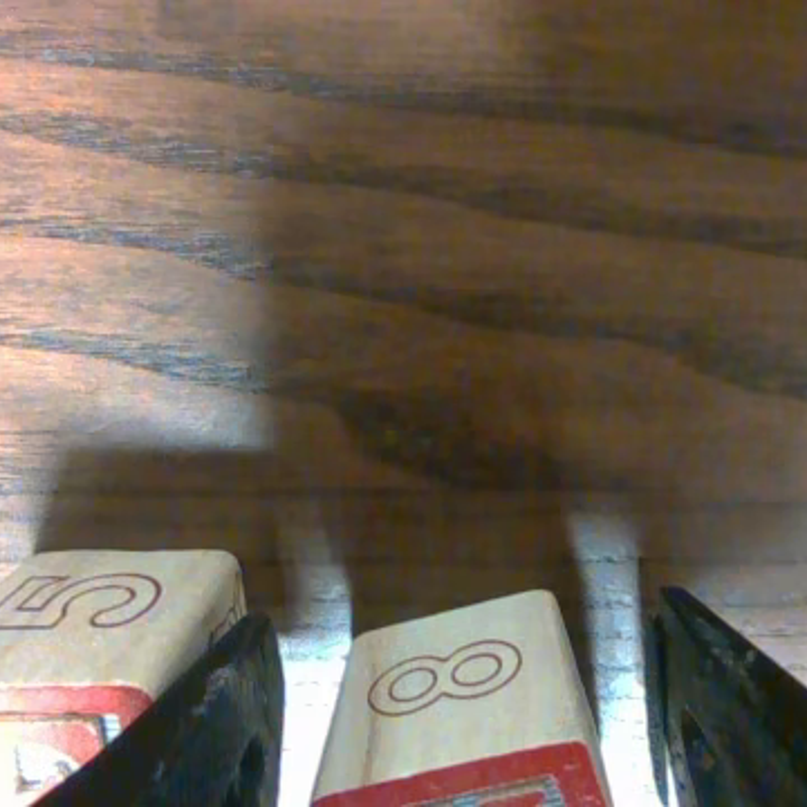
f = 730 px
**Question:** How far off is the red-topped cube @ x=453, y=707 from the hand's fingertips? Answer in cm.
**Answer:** 1.6 cm

